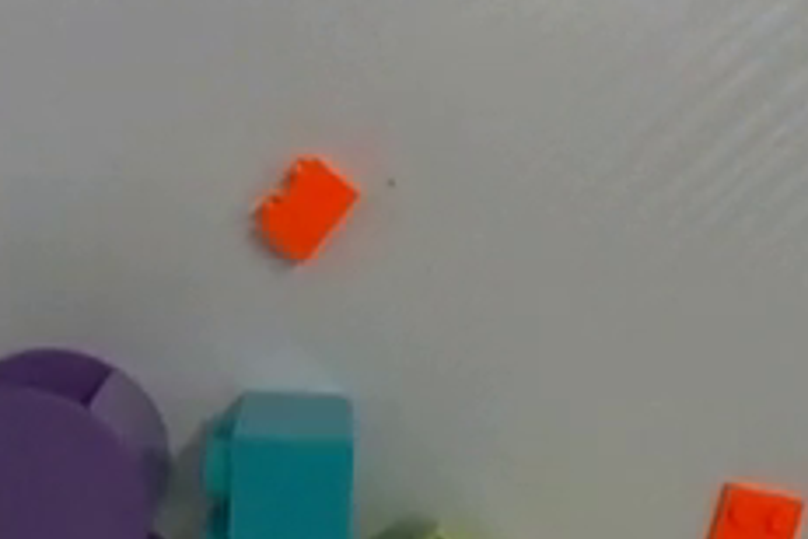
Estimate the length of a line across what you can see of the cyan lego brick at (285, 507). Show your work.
Actual size ≈ 2.2 cm
Edge pixels: (215, 507), (351, 507)
Size in pixels = 351 - 215 = 136 px
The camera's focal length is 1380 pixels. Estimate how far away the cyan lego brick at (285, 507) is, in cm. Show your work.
Distance from the camera = focal length × actual size / size in pixels = 1380 × 2.2 / 136 = 22.3 cm
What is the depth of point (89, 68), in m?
0.22
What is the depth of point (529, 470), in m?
0.26
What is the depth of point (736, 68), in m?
0.24
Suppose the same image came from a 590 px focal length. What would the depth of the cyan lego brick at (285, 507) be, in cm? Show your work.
Distance from the camera = focal length × actual size / size in pixels = 590 × 2.2 / 136 = 9.5 cm
